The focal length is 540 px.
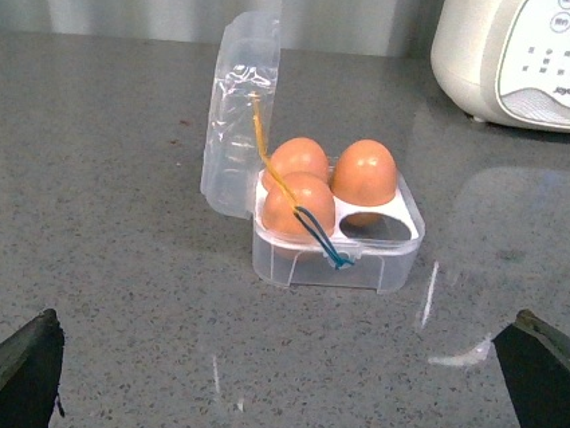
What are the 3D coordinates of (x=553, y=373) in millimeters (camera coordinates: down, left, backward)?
(26, -43, -90)

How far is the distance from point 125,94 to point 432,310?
15.79 inches

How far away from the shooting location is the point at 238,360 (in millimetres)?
267

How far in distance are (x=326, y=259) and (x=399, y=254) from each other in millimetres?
41

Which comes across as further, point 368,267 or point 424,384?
point 368,267

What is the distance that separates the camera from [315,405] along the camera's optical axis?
0.822 feet

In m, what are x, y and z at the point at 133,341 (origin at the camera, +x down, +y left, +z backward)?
(0.066, 0.078, -0.269)

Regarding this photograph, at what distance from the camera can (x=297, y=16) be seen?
0.750 metres

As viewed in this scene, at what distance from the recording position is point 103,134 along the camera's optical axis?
0.474 meters

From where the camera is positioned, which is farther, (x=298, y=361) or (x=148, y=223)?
(x=148, y=223)

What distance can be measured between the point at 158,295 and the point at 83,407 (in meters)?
0.081

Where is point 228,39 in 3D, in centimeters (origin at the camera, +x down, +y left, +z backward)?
(-8.9, 2.9, -27.2)

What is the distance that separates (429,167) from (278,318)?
0.244 m

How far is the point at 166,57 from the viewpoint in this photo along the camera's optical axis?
69.4cm

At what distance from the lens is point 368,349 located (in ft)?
0.935

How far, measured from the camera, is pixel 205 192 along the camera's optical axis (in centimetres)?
30.2

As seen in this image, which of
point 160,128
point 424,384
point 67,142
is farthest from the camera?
point 160,128

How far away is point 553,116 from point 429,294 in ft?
0.967

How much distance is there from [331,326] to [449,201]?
0.602 feet

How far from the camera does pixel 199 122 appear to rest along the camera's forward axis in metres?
0.517

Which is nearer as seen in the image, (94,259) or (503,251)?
(94,259)

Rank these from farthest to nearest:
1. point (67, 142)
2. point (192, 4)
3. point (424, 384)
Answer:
point (192, 4) > point (67, 142) > point (424, 384)

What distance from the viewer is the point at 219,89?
26.3 centimetres
